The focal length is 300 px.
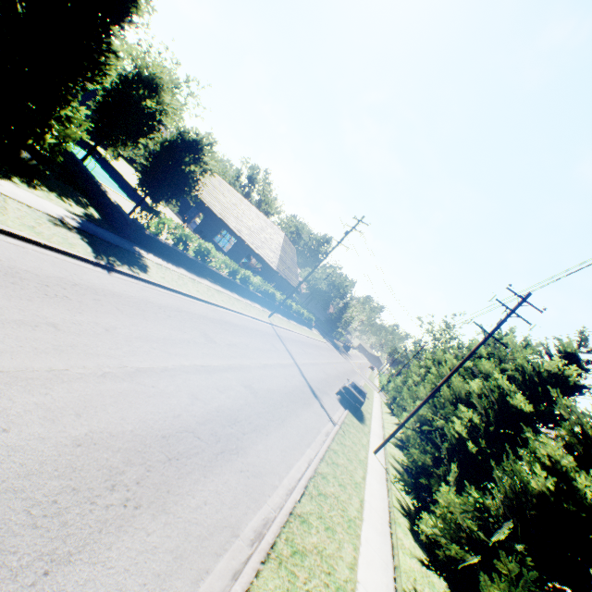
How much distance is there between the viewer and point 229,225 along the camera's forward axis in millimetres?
36031

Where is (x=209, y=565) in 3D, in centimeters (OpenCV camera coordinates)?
(-128, 399, 438)

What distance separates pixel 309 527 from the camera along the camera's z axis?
667 cm

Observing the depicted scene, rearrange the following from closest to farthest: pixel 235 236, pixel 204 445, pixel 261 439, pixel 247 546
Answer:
pixel 247 546 < pixel 204 445 < pixel 261 439 < pixel 235 236

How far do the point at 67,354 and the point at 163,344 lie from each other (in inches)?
120

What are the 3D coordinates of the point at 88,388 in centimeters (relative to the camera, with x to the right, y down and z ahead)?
(-370, 164, 528)

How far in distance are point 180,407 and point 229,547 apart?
295 centimetres

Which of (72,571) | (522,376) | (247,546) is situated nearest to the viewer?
(72,571)

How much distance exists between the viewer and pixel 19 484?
11.3 ft

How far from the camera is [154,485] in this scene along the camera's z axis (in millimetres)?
4730

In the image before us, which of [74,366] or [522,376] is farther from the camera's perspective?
[522,376]

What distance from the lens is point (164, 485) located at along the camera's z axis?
4871 mm

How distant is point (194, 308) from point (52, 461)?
9588 millimetres

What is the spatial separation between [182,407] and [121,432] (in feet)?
6.10

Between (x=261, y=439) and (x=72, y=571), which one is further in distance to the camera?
(x=261, y=439)

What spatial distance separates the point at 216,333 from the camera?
12773 mm

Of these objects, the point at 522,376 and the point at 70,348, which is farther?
the point at 522,376

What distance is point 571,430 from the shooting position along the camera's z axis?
26.8 feet

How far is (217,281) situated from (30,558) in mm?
18842

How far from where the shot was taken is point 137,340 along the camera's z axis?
7668 millimetres

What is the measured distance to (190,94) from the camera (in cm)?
6359

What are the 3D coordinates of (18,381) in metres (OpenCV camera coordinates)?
(-4.12, 1.27, 4.41)

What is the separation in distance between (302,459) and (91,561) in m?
6.92
